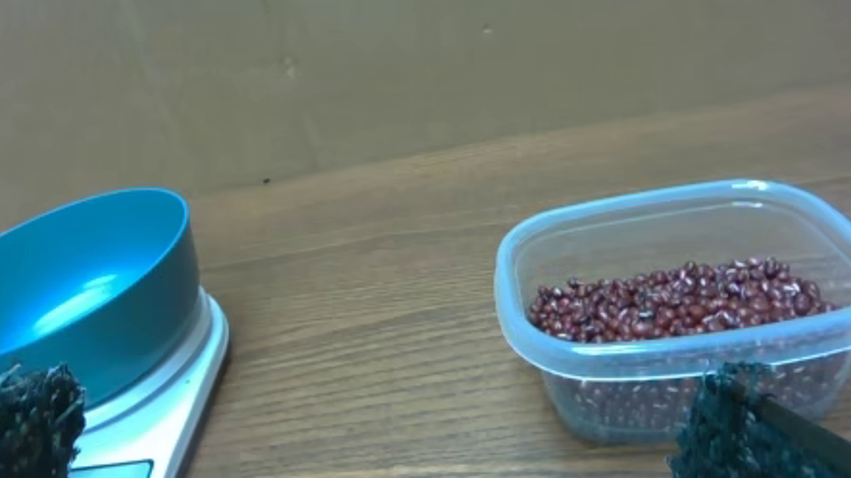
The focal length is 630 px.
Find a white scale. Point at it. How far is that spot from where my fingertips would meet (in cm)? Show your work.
Where the fingertips would meet: at (387, 405), depth ≈ 9.5 cm
White scale: at (145, 425), depth ≈ 33.8 cm
Forward = object depth − fingertip depth = 33.8 − 9.5 = 24.3 cm
Right of the fingertips ≈ -13.3 cm
Down from the fingertips ≈ 10.1 cm
Straight-line distance = √(forward² + right² + down²) = √(24.3² + (-13.3)² + 10.1²) = 29.5 cm
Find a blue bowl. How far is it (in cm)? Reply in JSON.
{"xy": [72, 292], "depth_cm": 43.2}
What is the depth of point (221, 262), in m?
0.53
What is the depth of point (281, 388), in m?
0.37
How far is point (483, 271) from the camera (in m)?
0.43
